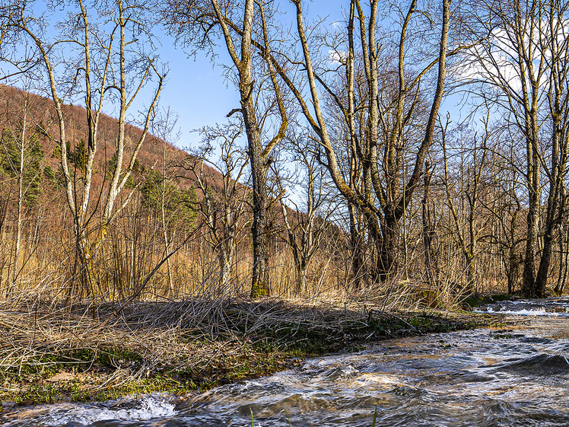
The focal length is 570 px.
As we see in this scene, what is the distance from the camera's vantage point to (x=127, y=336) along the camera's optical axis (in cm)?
641

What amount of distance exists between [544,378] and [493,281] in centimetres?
2075

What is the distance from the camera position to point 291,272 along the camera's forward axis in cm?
1214

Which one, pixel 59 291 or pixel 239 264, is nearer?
pixel 59 291

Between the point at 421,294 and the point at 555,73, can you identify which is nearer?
the point at 421,294

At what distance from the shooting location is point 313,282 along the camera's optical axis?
12.1 metres

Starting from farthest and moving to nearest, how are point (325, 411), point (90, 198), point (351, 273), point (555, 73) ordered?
point (90, 198) > point (555, 73) > point (351, 273) > point (325, 411)

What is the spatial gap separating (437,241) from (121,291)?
1061 cm

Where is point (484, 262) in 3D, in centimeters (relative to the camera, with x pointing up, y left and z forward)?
(-226, -921, 2518)

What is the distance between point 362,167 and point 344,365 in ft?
24.0

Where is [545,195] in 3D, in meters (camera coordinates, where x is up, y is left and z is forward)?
(0.70, -10.17, 21.13)

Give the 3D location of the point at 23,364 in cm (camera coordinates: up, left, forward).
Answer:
(-138, 237, 546)

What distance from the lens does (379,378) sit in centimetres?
541

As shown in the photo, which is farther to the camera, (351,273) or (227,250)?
(351,273)

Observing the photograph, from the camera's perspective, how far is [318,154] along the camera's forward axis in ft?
41.5

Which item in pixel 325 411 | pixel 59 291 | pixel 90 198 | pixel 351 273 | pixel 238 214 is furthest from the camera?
pixel 90 198

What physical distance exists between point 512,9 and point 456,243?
25.5 ft

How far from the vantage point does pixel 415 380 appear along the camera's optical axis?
533 cm

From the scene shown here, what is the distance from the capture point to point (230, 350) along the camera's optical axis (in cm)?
661

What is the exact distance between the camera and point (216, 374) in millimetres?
5755

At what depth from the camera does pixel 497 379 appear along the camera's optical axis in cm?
524

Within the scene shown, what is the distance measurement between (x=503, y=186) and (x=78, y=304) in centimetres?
1844

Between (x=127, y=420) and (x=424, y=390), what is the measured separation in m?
2.41
